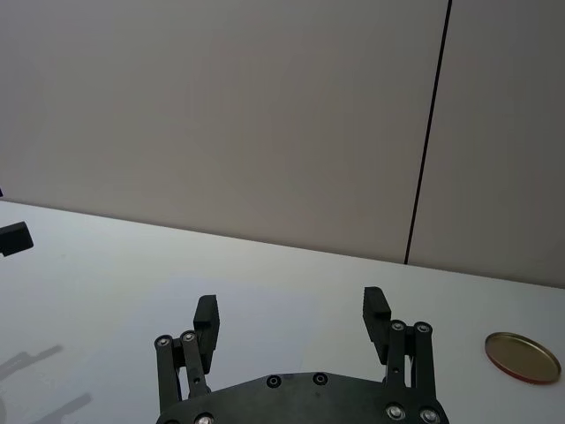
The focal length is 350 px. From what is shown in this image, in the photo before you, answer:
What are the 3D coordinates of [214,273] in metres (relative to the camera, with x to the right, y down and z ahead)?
(-0.095, 0.087, 0.497)

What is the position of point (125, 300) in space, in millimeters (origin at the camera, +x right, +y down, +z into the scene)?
(-193, 110, 431)

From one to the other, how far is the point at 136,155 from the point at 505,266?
0.600 metres

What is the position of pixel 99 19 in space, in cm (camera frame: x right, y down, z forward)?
(-26.9, -28.5, 51.0)

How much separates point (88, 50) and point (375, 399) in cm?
62.5

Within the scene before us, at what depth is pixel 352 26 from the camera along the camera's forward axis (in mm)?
424

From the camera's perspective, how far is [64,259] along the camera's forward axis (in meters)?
0.512

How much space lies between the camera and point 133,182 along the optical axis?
615 millimetres

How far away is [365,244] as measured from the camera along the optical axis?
53.8cm

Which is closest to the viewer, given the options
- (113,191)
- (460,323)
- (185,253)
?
(460,323)

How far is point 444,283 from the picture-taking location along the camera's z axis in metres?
0.487

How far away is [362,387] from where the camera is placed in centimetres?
9.6

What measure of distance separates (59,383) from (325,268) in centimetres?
34.3

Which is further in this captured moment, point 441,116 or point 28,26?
point 28,26

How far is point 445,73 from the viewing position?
41.6 centimetres

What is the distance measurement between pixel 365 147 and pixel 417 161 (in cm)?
7.1

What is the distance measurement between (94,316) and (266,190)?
29.0 centimetres

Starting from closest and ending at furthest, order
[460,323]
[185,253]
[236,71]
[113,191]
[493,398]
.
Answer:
1. [493,398]
2. [460,323]
3. [236,71]
4. [185,253]
5. [113,191]

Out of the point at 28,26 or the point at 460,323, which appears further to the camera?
the point at 28,26

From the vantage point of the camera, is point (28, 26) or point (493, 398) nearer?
point (493, 398)

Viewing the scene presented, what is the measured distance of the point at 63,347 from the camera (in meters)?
0.354

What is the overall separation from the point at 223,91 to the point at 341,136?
18.1 cm

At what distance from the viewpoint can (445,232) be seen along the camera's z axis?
49.6cm
